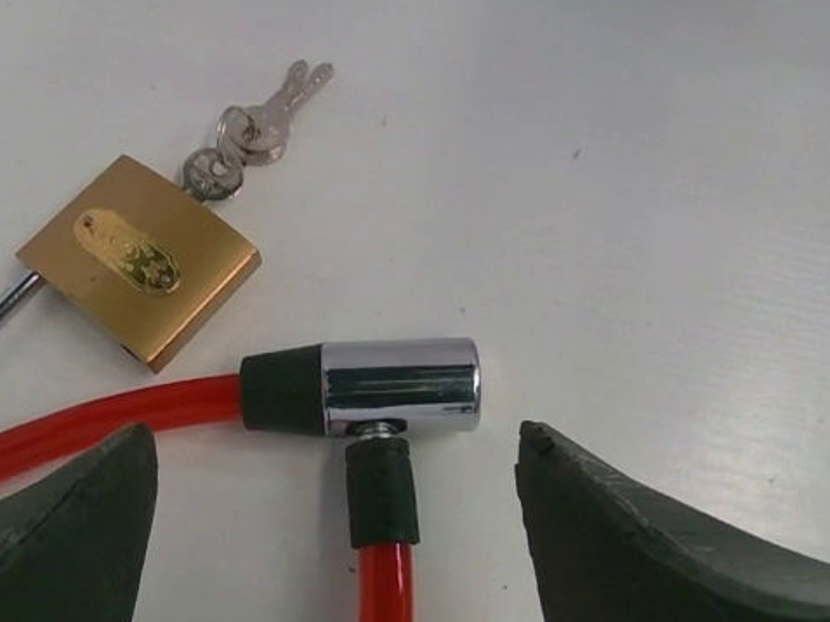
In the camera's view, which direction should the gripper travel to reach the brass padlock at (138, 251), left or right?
left
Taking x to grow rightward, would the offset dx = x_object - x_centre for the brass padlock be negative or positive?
negative
